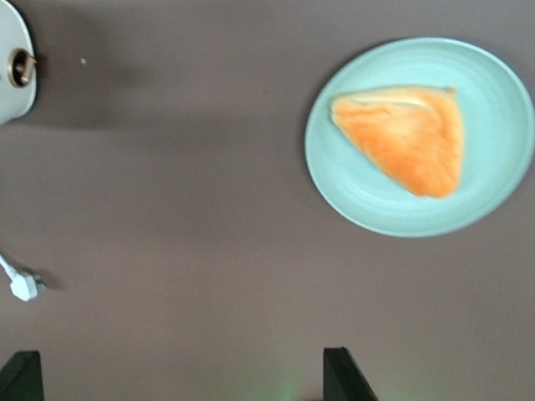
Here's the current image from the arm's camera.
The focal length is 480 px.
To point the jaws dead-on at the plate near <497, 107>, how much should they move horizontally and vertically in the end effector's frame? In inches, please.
Move the gripper 10.2in right and 3.3in up.
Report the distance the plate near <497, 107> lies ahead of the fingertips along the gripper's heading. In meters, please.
About 0.283m along the axis.
